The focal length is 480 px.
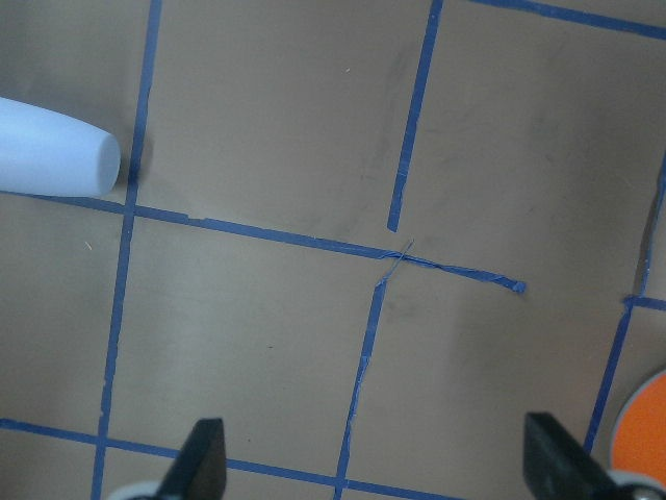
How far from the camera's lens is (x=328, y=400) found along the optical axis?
1.564ft

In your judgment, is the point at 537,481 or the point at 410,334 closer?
the point at 537,481

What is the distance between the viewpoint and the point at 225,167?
1.458 ft

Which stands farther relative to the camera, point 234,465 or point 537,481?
point 234,465

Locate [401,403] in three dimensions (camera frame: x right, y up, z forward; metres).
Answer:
(0.066, -0.150, 0.477)

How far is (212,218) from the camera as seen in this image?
452 mm

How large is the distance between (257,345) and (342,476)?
161 mm

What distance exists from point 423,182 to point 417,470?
0.941 ft

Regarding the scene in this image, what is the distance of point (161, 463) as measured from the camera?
0.488 m

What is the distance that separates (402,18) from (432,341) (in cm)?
29.7

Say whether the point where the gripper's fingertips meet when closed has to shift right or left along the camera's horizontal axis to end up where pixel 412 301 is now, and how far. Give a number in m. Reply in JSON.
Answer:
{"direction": "right", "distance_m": 0.063}

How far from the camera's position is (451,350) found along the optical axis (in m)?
0.468

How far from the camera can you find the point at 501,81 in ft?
1.416

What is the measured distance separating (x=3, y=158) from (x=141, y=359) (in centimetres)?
21.5

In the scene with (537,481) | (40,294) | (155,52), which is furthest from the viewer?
(40,294)

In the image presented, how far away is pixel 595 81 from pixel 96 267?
1.610 feet

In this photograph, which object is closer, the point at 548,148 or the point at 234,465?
the point at 548,148

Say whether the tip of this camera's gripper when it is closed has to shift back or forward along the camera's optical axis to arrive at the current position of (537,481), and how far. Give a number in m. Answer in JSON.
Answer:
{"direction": "back", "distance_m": 0.025}

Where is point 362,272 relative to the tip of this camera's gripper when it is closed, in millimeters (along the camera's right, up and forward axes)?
(15, 38, 297)

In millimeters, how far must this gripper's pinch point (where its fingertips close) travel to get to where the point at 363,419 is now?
337

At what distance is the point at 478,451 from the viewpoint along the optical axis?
1.585ft

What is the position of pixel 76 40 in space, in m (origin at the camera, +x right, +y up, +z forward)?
(-0.230, 0.189, 0.430)

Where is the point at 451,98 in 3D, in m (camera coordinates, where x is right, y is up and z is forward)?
(0.105, 0.138, 0.434)

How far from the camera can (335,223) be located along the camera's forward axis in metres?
0.451

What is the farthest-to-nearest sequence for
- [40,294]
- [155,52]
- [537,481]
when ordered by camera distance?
[40,294] > [155,52] > [537,481]

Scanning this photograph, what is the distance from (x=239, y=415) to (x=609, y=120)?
0.445m

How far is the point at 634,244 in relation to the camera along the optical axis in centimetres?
45.2
